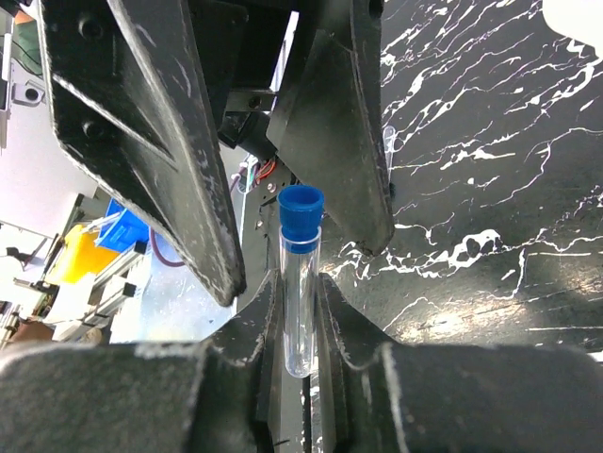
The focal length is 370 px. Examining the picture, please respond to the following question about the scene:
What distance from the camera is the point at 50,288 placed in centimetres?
100.6

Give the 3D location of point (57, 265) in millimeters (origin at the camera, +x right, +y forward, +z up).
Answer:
(-1214, 1786, -171)

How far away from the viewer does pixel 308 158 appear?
0.145 meters

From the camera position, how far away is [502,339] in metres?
0.252

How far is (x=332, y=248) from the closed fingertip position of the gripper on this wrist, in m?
0.262

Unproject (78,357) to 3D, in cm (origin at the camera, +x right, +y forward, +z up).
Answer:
(-2.1, 3.3, -1.1)

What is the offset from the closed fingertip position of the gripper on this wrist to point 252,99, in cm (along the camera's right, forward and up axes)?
(-2.2, 1.2, 7.7)

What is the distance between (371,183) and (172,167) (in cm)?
6.2

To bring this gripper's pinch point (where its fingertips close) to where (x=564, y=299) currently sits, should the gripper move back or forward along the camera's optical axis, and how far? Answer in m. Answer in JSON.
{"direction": "forward", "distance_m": 0.086}

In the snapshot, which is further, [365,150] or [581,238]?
[581,238]

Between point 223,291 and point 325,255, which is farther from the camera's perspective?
point 325,255

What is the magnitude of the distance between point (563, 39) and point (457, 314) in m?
0.249

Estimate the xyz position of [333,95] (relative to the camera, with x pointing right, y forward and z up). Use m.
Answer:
(0.010, 0.127, 0.046)

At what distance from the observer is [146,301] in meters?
0.725

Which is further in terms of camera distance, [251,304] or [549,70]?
[549,70]

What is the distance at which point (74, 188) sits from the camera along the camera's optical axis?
218.1 cm

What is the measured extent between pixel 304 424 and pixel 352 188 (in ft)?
0.949

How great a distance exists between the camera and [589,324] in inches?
8.73

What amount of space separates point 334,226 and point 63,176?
7.450 feet

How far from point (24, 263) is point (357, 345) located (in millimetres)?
2546

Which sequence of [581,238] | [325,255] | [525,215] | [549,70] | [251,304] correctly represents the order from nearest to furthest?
[251,304] < [581,238] < [525,215] < [549,70] < [325,255]

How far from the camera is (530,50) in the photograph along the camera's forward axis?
0.326 m

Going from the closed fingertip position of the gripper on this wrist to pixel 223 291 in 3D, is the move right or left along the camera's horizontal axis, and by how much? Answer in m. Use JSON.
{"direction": "left", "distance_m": 0.018}

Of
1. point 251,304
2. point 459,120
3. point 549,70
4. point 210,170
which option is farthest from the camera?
point 459,120

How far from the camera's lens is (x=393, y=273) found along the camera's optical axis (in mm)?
339

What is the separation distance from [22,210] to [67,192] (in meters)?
0.245

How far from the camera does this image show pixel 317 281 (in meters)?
0.126
